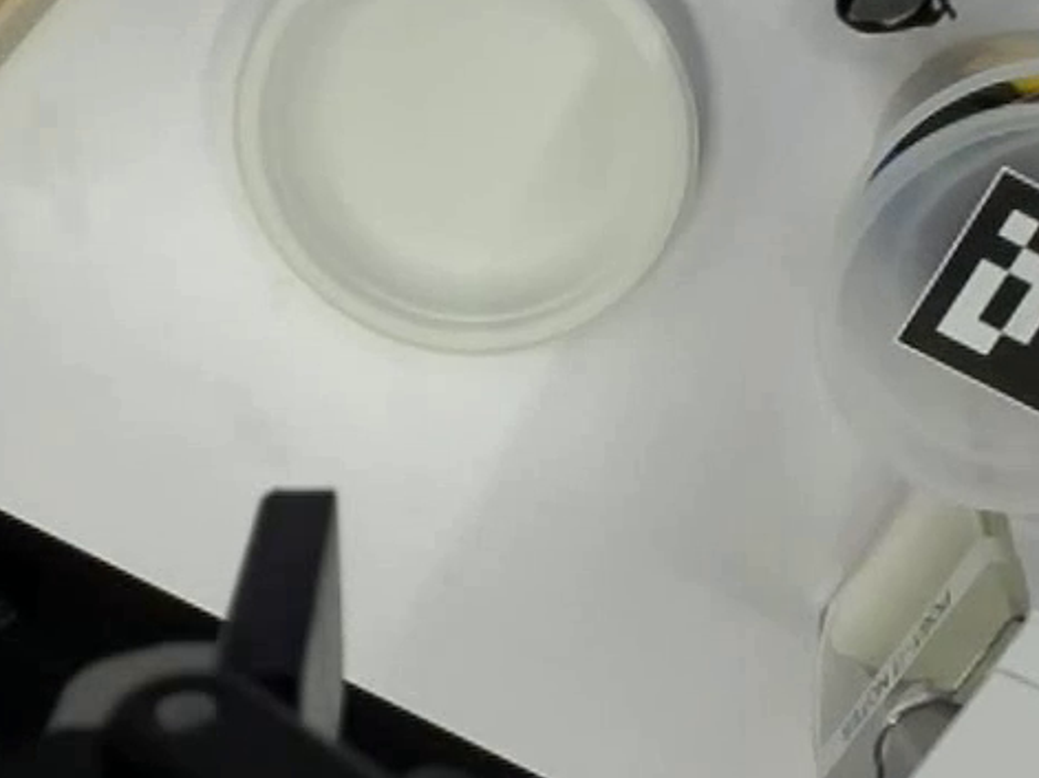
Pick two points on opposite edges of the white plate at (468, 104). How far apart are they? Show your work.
Physical span ≈ 14.6 cm
Edge pixels: (253, 39), (675, 220)
Span in the image = √((675 - 253)² + (220 - 39)²) = 459 px
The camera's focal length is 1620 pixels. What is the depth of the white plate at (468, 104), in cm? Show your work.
Distance from the camera = focal length × physical span / span in the image = 1620 × 14.6 / 459 = 51.5 cm
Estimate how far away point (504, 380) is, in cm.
57.3
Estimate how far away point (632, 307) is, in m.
0.55
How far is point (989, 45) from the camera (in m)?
0.48
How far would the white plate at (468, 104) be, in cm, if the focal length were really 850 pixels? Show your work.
Distance from the camera = focal length × physical span / span in the image = 850 × 14.6 / 459 = 27.0 cm
